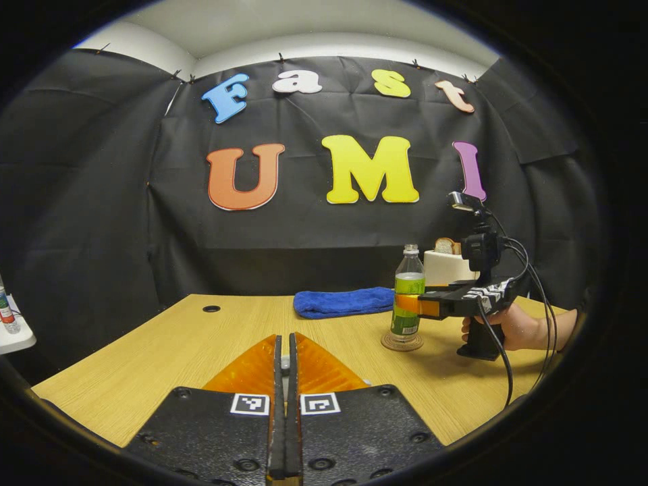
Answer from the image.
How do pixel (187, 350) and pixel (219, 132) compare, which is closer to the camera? Pixel (187, 350) is closer.
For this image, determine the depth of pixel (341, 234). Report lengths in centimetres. Its depth is about 68.7 centimetres.
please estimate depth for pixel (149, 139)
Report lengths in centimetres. Estimated at 60.0 centimetres.
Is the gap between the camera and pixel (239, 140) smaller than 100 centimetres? yes
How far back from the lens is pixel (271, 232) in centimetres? Maybe 68.6 centimetres.
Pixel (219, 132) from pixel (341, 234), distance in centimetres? I'd say 69.3 centimetres.
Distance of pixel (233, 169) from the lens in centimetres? Close to 70.7 centimetres.
